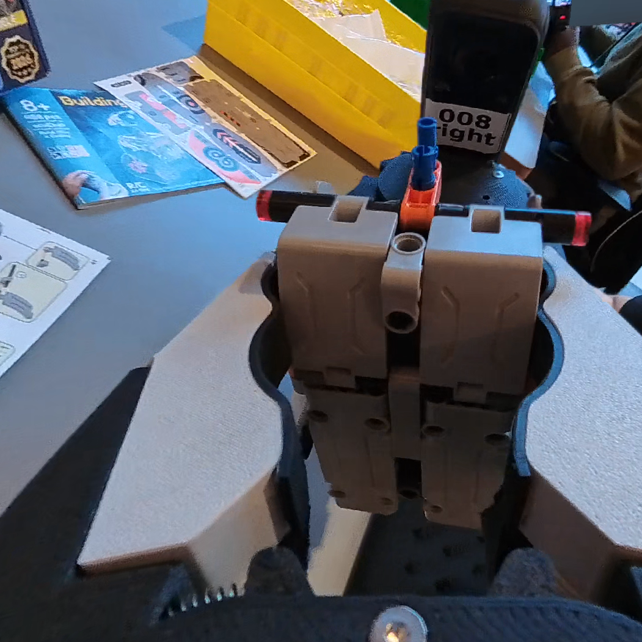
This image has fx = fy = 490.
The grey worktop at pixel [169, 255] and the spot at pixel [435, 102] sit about 25 cm from each other.
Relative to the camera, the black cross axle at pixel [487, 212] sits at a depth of 10 cm.
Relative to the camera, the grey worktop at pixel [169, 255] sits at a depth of 40 cm.
